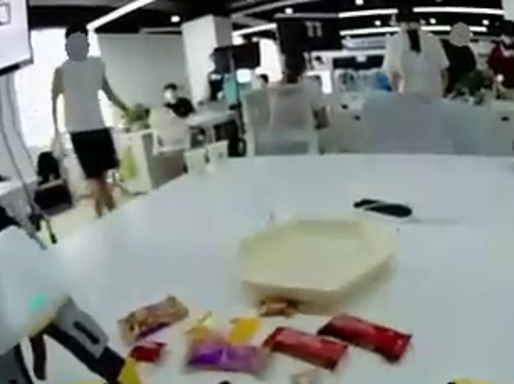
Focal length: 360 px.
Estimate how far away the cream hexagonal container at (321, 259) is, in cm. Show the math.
Physical size ~ 20.0 cm
Edges: (241, 264), (388, 264)
Size in pixels = 388 - 241 = 147 px
Distance from the camera = focal length * physical size / size in pixels = 360 * 20.0 / 147 = 49.0 cm
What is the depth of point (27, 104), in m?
3.82
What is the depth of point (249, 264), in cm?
49.1
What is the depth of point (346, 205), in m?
0.71
